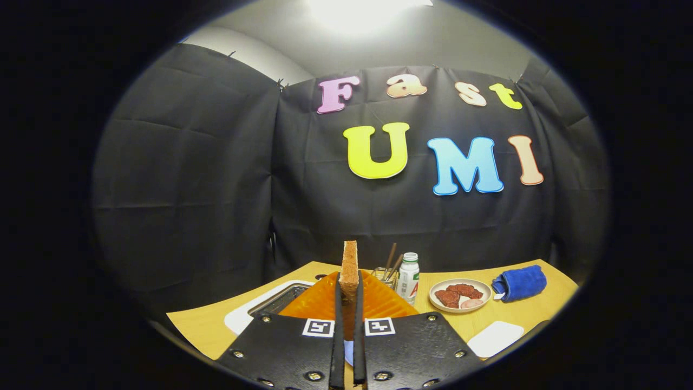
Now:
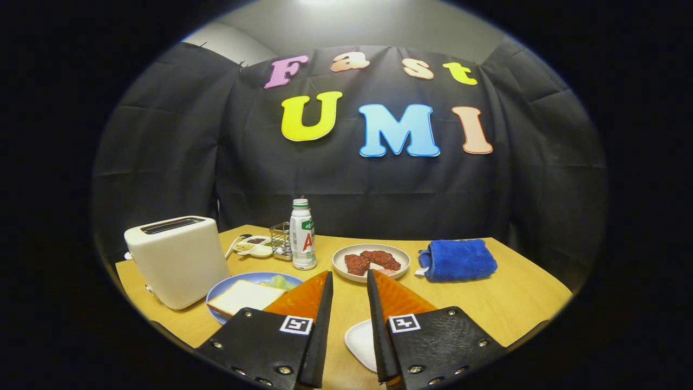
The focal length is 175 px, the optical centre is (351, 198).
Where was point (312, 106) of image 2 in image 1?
[379, 139]
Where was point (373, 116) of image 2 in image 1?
[443, 152]
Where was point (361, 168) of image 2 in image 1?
[435, 206]
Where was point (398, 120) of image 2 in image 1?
[466, 156]
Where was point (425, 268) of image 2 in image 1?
[502, 294]
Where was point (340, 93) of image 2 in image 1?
[407, 125]
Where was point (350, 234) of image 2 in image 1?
[424, 269]
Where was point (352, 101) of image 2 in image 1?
[418, 133]
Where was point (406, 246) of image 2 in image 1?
[478, 277]
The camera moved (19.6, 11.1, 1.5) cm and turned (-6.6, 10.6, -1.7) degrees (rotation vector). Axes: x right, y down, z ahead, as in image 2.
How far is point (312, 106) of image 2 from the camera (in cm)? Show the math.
Same point in image 1: (379, 139)
Lens distortion: too large to triangulate
Estimated depth ≈ 73.3 cm
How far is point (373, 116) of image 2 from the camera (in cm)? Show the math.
Same point in image 1: (443, 152)
Lens distortion: too large to triangulate
Estimated depth ≈ 70.1 cm
